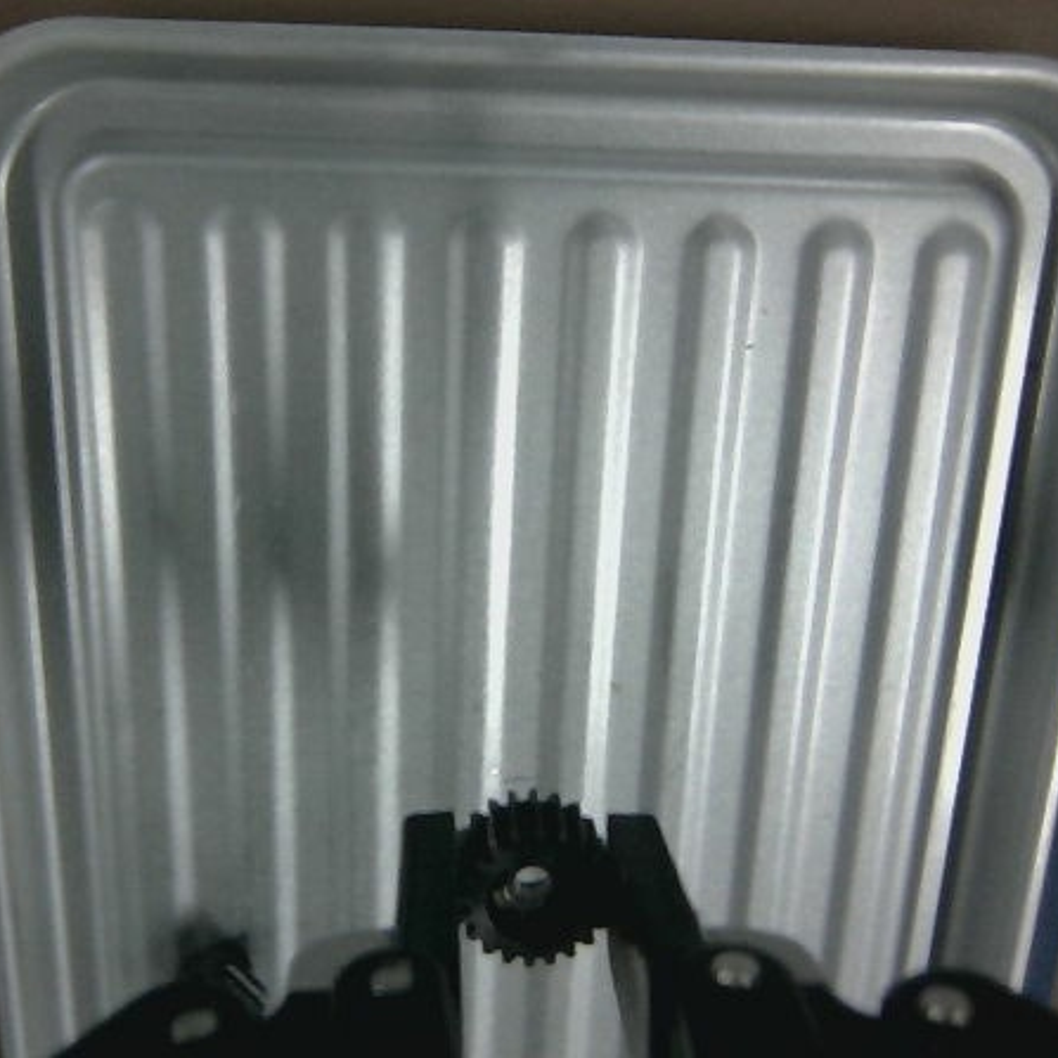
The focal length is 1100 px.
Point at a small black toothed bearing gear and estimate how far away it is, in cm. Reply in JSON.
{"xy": [531, 879], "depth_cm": 14.0}
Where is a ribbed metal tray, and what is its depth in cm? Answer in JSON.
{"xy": [453, 420], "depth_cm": 19.5}
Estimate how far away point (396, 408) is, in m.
0.194
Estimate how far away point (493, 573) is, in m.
0.202
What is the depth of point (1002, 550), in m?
0.205
